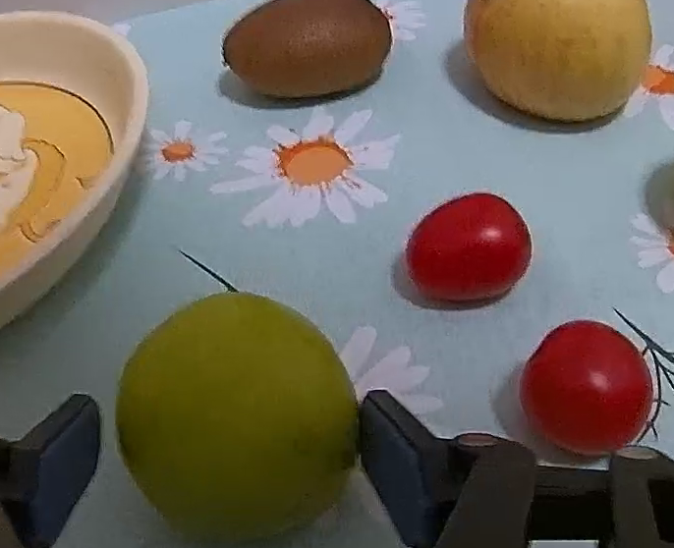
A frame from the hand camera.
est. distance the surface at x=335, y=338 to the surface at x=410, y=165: 7.9 centimeters
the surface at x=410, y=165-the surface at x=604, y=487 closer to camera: The surface at x=604, y=487
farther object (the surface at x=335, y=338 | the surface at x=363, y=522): The surface at x=335, y=338
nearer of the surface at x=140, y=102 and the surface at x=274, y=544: The surface at x=274, y=544
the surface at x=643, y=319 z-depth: 20.2 centimeters
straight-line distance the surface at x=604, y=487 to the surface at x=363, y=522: 8.4 centimeters
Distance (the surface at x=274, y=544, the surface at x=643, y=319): 12.1 centimeters
